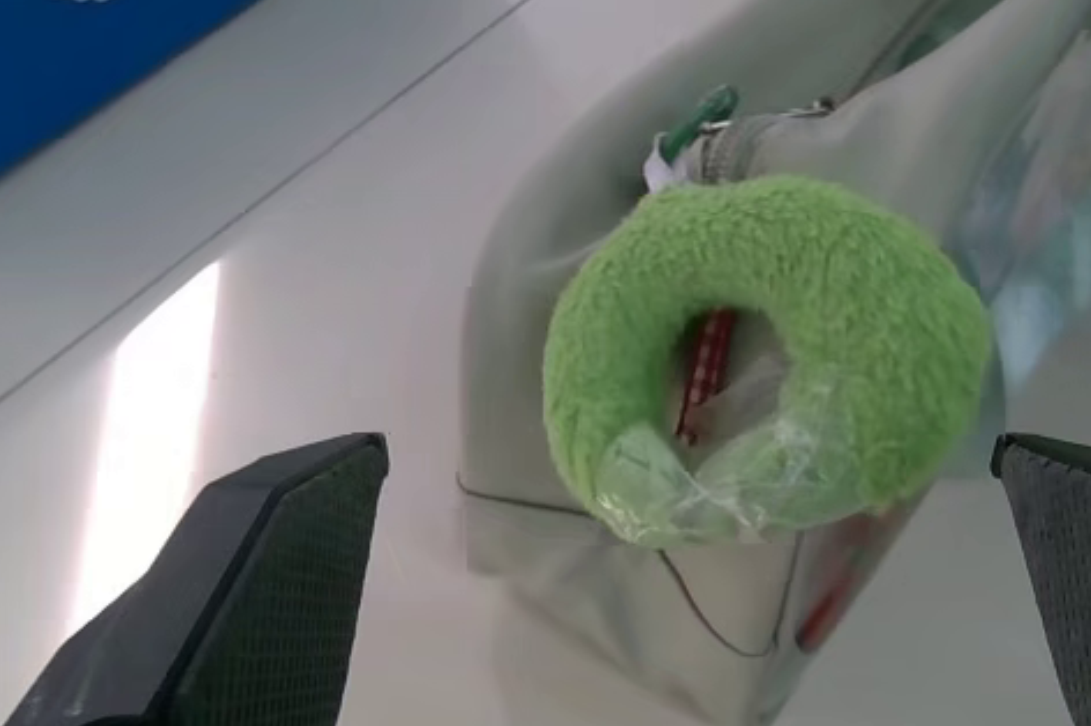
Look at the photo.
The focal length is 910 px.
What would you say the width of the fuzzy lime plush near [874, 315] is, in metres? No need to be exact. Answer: 0.07 m
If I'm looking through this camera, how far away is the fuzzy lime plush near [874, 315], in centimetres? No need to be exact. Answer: 12 cm
